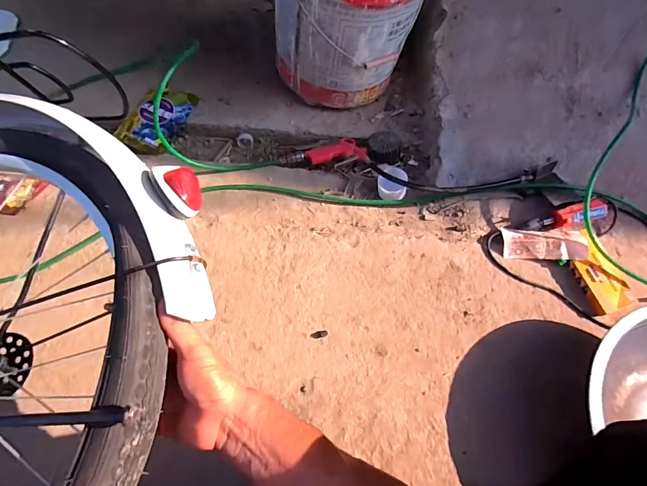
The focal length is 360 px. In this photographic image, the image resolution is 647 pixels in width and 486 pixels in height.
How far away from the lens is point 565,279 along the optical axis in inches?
26.19

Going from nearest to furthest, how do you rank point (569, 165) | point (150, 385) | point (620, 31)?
point (150, 385), point (569, 165), point (620, 31)

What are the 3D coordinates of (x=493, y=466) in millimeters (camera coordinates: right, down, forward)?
(244, 320, 519)

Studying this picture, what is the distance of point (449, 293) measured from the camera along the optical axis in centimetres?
65.1

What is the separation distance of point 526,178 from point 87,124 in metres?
0.722

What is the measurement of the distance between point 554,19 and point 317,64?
1.801ft

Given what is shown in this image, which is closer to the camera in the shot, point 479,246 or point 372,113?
point 479,246

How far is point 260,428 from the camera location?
323 mm

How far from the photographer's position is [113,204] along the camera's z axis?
0.349 meters

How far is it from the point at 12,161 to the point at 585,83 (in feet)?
3.227

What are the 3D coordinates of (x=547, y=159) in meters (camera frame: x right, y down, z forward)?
(0.450, -0.167, 0.724)

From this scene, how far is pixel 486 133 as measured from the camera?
2.395 ft

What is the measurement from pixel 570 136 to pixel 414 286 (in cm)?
44.4

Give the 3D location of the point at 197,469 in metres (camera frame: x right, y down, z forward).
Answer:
(-0.187, 0.336, 0.538)

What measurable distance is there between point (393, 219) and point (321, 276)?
0.195m

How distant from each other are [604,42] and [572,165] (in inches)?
11.98

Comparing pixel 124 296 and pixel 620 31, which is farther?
pixel 620 31

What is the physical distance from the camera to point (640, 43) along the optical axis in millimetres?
777

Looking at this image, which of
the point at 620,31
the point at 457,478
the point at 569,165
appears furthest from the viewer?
the point at 620,31

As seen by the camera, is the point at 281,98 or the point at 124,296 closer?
the point at 124,296

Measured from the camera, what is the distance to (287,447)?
0.316 meters

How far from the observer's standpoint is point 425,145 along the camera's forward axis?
777 mm

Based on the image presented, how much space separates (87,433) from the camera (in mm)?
291
